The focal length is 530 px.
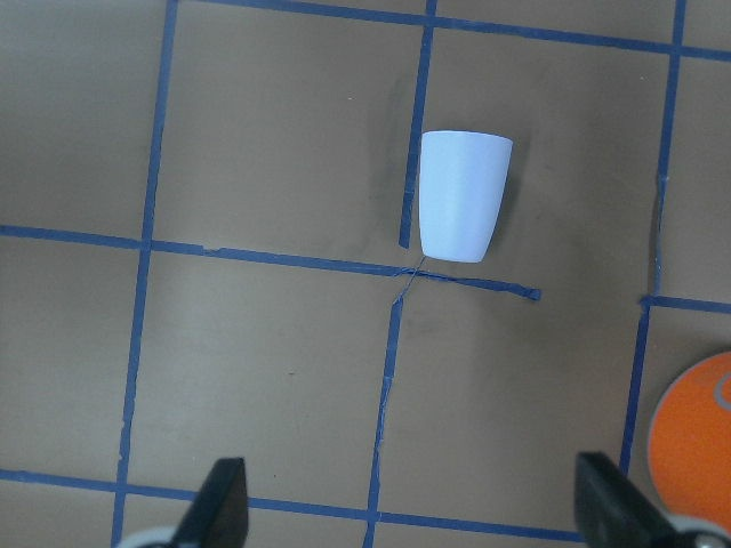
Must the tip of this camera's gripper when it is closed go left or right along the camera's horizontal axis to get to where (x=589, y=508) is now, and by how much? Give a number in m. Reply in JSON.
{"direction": "right", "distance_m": 0.045}

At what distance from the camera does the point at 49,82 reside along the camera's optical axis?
1.641 ft

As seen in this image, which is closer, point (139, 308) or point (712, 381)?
point (712, 381)

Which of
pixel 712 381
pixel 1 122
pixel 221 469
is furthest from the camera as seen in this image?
pixel 1 122

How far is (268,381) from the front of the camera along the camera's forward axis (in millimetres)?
507

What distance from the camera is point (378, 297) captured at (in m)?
0.505

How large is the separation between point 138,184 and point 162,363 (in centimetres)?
17.2

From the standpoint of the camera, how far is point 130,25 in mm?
498

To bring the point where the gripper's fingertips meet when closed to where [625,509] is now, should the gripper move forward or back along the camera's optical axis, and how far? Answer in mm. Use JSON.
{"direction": "back", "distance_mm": 44}

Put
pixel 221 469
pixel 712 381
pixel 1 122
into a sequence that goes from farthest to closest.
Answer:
pixel 1 122, pixel 712 381, pixel 221 469

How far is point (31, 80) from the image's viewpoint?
500 mm

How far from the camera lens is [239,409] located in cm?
50.8

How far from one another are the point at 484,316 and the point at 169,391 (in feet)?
1.015

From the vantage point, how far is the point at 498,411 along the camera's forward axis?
0.507 metres

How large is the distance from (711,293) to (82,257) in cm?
59.9

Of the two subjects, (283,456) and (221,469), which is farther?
(283,456)

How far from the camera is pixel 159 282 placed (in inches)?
19.86

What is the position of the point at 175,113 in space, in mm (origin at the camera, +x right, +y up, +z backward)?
(-181, 153, -500)

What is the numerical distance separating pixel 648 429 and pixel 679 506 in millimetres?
76

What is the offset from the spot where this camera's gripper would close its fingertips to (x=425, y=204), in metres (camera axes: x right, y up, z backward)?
(0.038, 0.119, -0.295)

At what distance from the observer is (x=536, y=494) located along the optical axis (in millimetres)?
509

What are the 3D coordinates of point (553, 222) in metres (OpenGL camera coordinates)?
(0.177, 0.051, -0.502)

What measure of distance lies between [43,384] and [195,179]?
24.5cm

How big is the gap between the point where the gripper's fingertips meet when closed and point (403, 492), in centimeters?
38.1

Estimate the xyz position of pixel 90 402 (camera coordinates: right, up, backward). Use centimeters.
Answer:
(-26.5, -12.2, -50.8)

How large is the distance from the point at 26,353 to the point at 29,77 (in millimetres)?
263

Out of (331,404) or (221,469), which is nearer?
(221,469)
